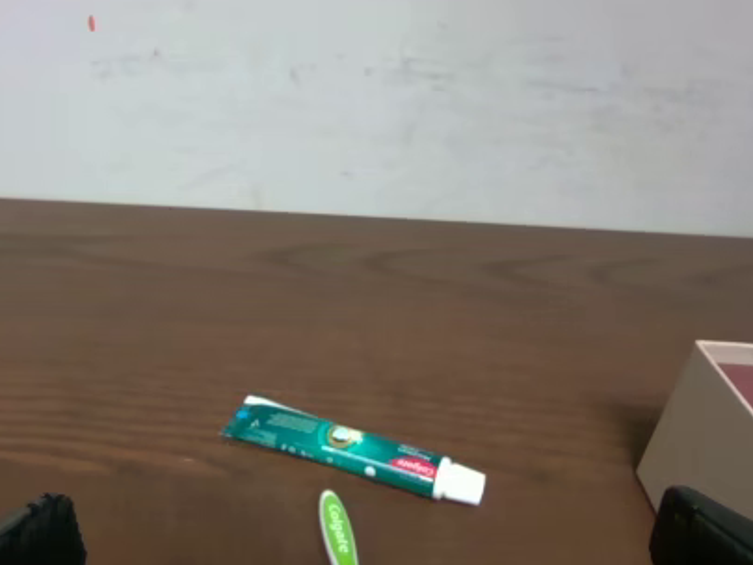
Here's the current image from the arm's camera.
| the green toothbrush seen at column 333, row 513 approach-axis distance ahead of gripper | 13.9 cm |
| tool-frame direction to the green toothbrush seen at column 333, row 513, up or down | down |
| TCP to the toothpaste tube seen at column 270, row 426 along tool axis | 20.0 cm |
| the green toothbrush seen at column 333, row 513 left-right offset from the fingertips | left: 0.8 cm |
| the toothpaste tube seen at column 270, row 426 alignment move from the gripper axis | left: 4.4 cm / down: 13.3 cm |
